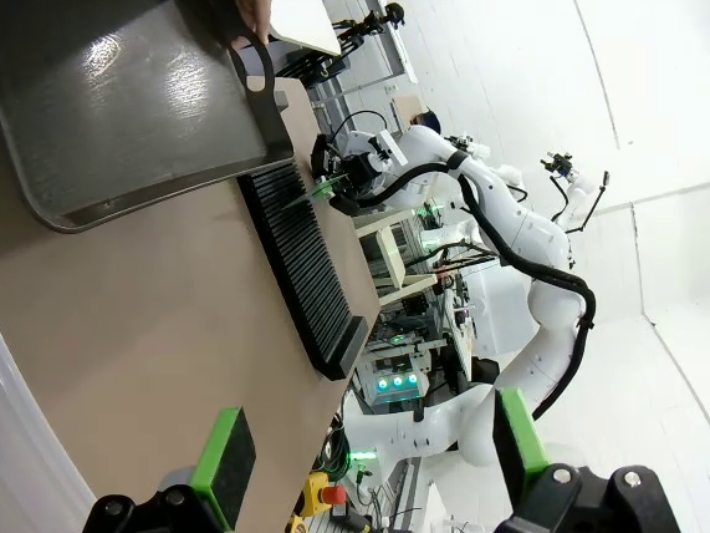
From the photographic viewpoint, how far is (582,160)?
390.9 centimetres

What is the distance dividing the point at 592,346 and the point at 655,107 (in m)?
2.52

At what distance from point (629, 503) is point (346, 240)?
94.6 cm

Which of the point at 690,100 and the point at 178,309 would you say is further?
the point at 690,100

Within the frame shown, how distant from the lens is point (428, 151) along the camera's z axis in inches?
32.60

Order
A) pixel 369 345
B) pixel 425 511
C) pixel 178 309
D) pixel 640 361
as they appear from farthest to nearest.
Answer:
pixel 640 361 → pixel 369 345 → pixel 425 511 → pixel 178 309

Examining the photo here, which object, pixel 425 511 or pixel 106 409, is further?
pixel 425 511

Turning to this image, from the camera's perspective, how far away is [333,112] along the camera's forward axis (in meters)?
3.96

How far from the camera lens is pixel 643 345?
12.649ft

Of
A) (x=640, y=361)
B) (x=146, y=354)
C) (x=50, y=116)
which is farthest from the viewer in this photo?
(x=640, y=361)

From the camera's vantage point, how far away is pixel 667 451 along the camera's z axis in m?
2.68

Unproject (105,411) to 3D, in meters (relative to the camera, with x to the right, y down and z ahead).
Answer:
(-0.218, 0.124, 0.337)

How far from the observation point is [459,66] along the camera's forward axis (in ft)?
12.68

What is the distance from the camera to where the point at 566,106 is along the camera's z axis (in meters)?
3.76

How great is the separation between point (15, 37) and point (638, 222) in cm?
489.8

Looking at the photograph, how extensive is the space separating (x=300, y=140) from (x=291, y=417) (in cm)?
55.2

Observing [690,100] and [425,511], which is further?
[690,100]

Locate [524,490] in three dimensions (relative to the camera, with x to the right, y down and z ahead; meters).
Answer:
(0.043, 0.057, 0.100)

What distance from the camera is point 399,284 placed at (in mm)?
2235

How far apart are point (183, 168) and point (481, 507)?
3.73m

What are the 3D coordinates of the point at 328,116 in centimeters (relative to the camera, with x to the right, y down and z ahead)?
(-23.6, -135.9, 393.6)

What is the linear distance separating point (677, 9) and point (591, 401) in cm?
388.1

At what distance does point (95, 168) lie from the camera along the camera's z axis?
12.67 inches
